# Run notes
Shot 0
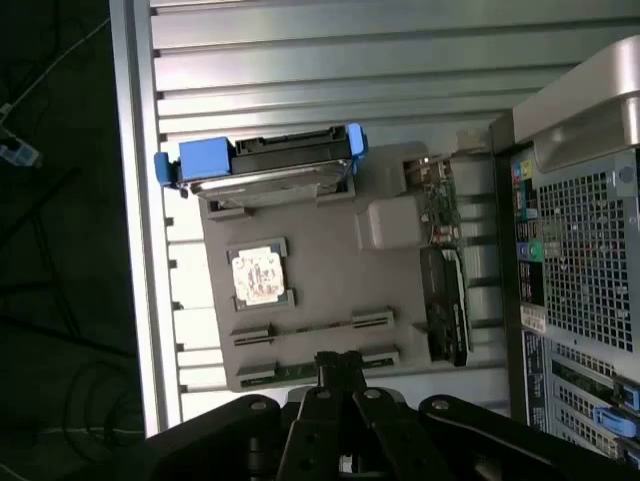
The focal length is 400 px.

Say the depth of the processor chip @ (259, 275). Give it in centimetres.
34.9 cm

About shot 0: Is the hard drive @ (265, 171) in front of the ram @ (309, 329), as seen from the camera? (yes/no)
yes

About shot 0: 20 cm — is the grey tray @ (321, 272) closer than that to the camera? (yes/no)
no

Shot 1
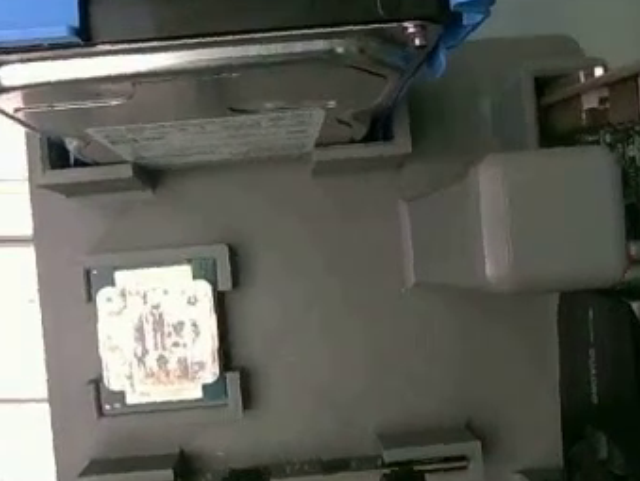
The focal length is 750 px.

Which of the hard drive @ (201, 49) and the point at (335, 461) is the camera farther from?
the point at (335, 461)

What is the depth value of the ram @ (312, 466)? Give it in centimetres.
27.3 cm

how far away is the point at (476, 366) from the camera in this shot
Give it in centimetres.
28.4 cm

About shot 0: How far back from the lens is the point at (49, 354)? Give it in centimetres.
118.5 cm

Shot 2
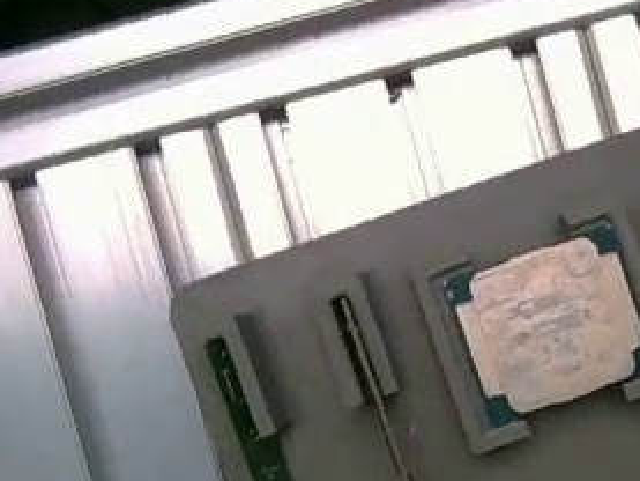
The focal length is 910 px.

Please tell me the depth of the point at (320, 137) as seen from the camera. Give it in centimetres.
28.6 cm

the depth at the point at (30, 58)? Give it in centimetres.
29.7 cm

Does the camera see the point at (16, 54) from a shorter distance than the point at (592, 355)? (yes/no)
no

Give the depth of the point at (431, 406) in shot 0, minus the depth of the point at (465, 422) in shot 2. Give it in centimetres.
-15.3 cm

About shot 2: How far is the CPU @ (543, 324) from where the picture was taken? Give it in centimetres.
25.1 cm

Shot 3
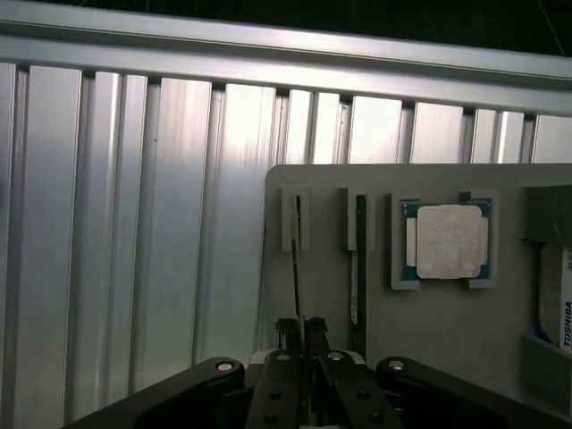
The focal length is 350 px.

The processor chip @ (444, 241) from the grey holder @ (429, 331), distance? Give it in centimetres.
5.9 cm

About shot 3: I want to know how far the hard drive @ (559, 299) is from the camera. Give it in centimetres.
19.7 cm

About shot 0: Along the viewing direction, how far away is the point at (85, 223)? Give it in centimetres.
116.9 cm

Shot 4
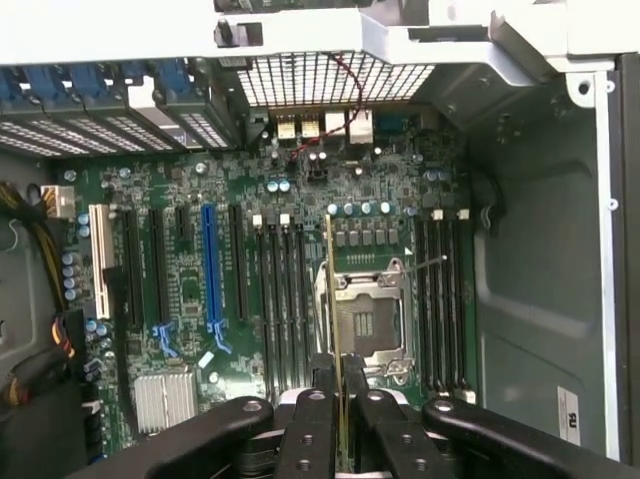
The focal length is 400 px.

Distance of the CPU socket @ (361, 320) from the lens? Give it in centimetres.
31.2 cm

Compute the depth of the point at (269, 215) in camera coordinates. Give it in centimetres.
30.6 cm

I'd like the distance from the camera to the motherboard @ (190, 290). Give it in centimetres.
30.8 cm

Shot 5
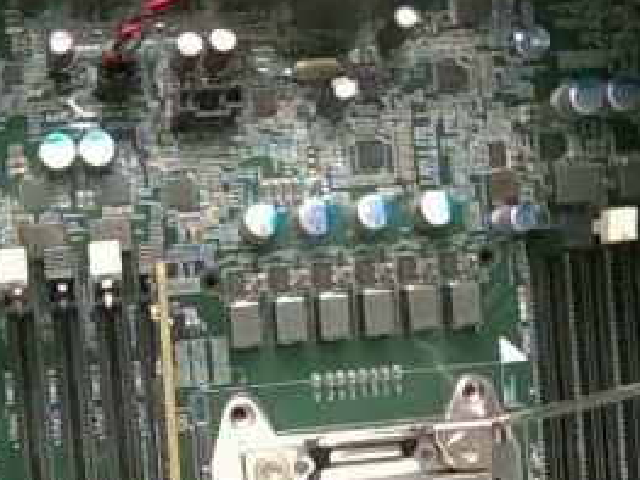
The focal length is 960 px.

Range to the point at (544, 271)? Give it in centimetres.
24.0 cm

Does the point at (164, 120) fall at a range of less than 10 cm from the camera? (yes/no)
no

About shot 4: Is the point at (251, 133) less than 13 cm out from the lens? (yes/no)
no

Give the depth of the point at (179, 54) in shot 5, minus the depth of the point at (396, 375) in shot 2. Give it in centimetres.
-4.8 cm

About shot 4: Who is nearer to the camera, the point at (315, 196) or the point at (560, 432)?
the point at (560, 432)

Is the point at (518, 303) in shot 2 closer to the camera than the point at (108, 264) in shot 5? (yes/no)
no

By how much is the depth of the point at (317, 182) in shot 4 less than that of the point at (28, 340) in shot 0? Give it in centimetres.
87.4 cm

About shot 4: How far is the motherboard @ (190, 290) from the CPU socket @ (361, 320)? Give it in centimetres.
13.6 cm

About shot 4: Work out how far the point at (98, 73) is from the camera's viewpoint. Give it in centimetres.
18.5 cm

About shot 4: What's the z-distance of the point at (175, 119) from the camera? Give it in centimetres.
22.4 cm

